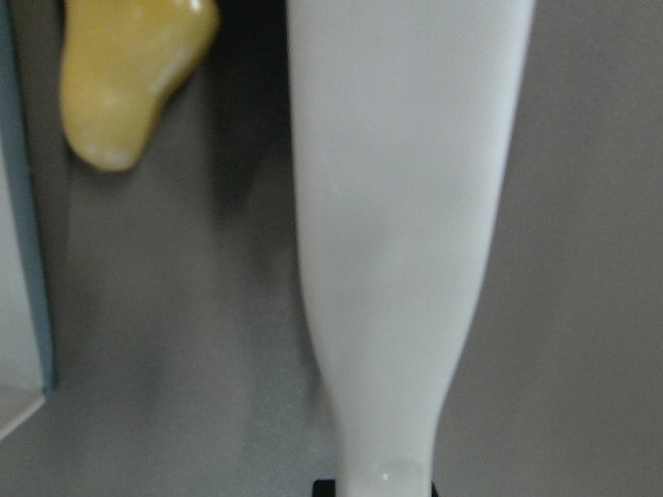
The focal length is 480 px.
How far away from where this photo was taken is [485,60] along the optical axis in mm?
103

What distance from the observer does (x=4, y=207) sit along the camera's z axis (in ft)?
0.448

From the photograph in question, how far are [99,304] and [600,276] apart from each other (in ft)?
0.545

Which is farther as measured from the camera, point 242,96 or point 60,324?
point 60,324

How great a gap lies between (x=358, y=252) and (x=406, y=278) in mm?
12

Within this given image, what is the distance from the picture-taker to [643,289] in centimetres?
16.7

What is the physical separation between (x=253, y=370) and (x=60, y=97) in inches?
4.05

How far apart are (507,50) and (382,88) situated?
35mm

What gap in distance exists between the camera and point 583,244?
15.7 centimetres

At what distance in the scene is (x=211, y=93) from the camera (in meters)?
0.128

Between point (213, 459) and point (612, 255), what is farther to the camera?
point (213, 459)

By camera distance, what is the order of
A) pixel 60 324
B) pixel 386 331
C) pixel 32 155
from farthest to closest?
pixel 60 324 → pixel 32 155 → pixel 386 331

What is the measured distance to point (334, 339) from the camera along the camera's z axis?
0.114m

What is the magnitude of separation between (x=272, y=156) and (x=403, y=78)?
0.053 m

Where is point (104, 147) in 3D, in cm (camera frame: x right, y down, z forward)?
(-5.8, -2.5, 12.2)

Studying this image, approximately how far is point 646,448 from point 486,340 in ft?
0.327

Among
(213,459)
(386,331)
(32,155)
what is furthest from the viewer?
(213,459)

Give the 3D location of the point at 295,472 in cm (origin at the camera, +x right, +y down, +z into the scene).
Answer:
(-1.5, 9.1, 19.2)

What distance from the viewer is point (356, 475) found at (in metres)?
0.123

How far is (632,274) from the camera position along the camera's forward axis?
164 mm

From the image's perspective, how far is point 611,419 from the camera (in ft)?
0.633

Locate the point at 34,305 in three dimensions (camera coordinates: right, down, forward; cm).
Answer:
(-9.4, 1.9, 15.2)

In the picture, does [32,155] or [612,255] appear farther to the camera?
[612,255]
